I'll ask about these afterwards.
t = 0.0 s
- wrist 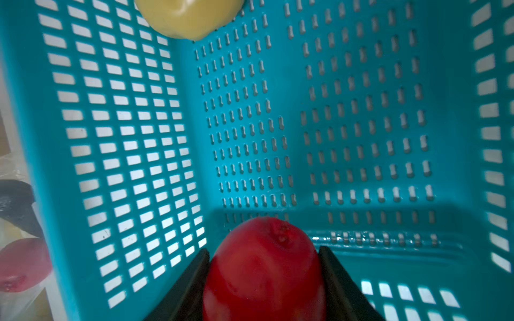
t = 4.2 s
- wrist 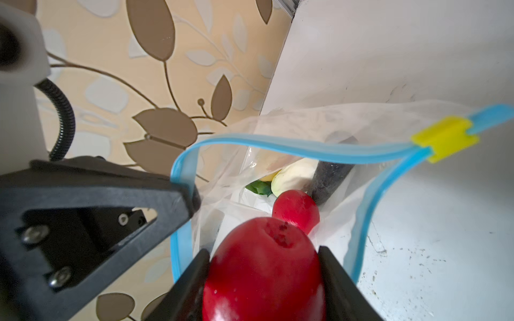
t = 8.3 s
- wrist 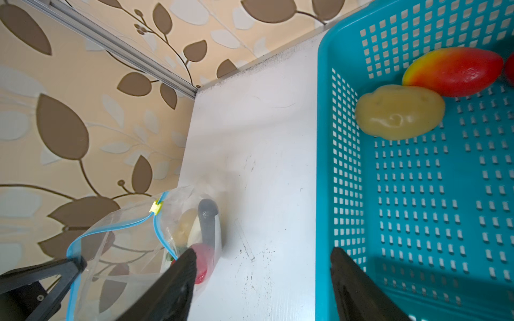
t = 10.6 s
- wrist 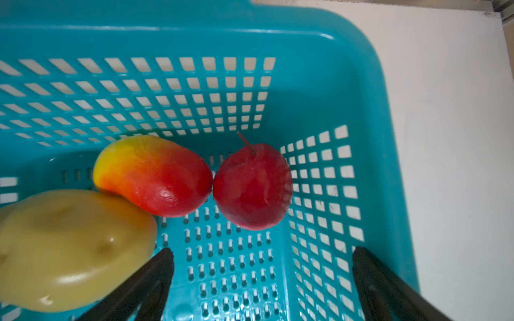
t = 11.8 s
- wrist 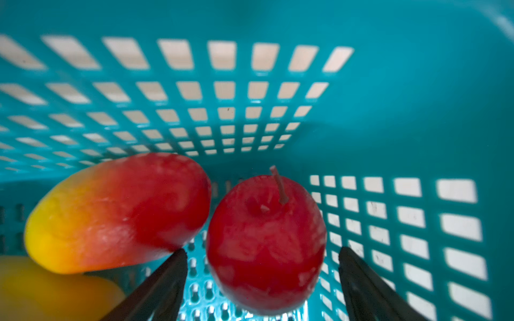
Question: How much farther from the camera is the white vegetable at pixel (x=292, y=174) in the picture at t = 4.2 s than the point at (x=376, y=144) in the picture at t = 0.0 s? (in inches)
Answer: 6.1 in

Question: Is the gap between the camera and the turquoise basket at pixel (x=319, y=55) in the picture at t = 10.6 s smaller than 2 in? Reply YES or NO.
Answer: NO

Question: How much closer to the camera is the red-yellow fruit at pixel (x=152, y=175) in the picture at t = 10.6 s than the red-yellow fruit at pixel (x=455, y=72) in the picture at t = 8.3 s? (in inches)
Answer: 3.2 in

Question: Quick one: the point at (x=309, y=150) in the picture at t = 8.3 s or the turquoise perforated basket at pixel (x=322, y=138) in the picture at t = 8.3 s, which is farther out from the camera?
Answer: The point at (x=309, y=150) in the picture at t = 8.3 s

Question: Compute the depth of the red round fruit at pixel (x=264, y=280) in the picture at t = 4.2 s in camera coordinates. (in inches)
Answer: Approx. 2.8 in

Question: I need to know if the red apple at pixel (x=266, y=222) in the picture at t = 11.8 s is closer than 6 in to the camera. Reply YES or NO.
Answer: YES

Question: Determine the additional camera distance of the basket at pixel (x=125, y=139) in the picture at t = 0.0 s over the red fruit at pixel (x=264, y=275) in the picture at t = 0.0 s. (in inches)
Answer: Approx. 2.4 in

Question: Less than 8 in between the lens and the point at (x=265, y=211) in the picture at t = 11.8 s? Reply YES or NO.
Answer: YES

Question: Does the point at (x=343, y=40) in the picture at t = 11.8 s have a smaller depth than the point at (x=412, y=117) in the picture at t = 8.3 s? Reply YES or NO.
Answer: YES

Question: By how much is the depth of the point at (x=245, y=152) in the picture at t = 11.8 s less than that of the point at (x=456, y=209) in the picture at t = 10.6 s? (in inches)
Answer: 4.2 in

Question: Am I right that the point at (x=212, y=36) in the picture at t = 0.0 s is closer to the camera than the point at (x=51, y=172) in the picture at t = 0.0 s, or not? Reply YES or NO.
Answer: NO

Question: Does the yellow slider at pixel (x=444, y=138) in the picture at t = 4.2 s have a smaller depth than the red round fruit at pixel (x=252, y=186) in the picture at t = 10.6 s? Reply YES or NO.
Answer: YES

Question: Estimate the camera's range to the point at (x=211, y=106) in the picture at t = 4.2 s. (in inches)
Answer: Approx. 18.6 in

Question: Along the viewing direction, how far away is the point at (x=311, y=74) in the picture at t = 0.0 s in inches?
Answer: Approx. 5.3 in

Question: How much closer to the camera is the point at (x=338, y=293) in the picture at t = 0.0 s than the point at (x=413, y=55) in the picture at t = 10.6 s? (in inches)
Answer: 6.6 in

